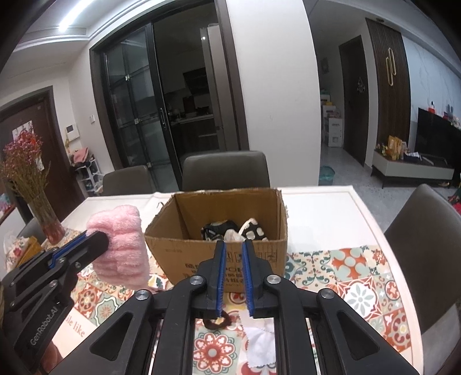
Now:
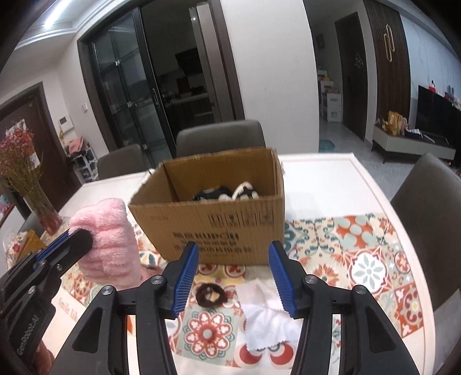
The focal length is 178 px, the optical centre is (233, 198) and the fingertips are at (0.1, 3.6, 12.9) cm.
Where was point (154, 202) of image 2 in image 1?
[169, 235]
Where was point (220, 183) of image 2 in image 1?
[228, 217]
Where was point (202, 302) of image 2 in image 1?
[208, 325]
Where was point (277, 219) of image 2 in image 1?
[280, 258]
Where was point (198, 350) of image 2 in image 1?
[204, 366]
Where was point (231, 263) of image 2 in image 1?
[236, 291]
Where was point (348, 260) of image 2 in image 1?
[341, 289]
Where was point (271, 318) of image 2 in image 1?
[270, 340]
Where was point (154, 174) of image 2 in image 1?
[166, 205]
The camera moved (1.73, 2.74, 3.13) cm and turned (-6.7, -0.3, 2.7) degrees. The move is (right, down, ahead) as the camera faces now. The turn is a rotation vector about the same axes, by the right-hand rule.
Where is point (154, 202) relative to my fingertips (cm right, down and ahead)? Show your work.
Match in image 1: (169, 235)
Lens distortion: too large to triangulate
Depth ≈ 31.7 cm
Right of the camera ≈ -15.1 cm
Down from the camera ≈ 0.6 cm
From the fingertips = (right, down, depth) − fingertips = (-15.1, 0.6, 31.7) − (0.1, 3.6, 12.9) = (-15.2, -3.0, 18.8) cm
If I closed now, would that point be between the fingertips? no
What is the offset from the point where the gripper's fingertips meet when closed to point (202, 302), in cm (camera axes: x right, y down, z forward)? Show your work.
Match in image 1: (208, 325)
Lens distortion: noticeable, but triangulation still works here
With the camera's turn undone = (208, 325) rotated by (6.7, 0.3, -2.7) degrees = (216, 297)
Disparity in x = 216 − 202 = 14 px
Pixels from centre = 216 − 233 = -17 px
Depth = (focal length × move right − pixels from centre × move ahead) / disparity = (178 × 1.73 − (-17) × 3.13) / 14 = (307.94 − (-53.21)) / 14 = 361.15 / 14 = 25.8 cm
Right of the camera ≈ -5.1 cm
Down from the camera ≈ 17.3 cm
From the fingertips = (right, down, depth) − fingertips = (-5.1, 17.3, 25.8) − (0.1, 3.6, 12.9) = (-5.2, 13.7, 12.9) cm
If I closed now, would that point be between the fingertips? no
